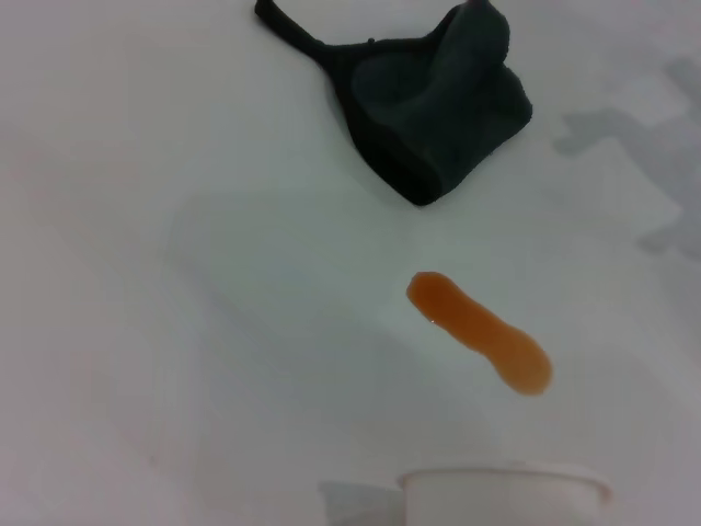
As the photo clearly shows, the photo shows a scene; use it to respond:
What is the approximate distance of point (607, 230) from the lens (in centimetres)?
35.0

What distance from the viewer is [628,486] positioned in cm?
26.4

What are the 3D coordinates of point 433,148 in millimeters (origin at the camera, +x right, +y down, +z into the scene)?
(43, -56, 318)

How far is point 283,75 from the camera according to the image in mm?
334

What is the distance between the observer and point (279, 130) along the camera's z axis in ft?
1.022

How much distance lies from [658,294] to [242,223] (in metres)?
0.210

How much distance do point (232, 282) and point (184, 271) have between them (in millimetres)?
18

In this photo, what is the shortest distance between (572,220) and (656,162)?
9.7 centimetres

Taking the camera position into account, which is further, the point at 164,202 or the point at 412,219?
the point at 412,219

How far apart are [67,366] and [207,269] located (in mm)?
62

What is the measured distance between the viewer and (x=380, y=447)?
0.238 meters

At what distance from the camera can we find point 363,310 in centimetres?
26.9

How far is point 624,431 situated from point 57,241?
0.773 ft

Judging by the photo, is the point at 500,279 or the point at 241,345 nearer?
the point at 241,345

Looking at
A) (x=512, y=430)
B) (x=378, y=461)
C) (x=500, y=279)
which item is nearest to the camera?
(x=378, y=461)

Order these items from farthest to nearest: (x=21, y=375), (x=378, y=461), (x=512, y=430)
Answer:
(x=512, y=430) → (x=378, y=461) → (x=21, y=375)

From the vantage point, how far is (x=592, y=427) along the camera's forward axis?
0.899ft

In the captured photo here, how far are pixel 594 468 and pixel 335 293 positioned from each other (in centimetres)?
12.2

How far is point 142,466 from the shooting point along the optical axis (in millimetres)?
209

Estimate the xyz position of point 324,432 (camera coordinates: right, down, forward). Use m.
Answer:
(-0.007, 0.058, 0.235)

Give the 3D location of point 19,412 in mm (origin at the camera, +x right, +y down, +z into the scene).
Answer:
(-99, 45, 206)

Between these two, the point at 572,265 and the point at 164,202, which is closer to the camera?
the point at 164,202

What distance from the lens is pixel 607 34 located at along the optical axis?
0.472 metres
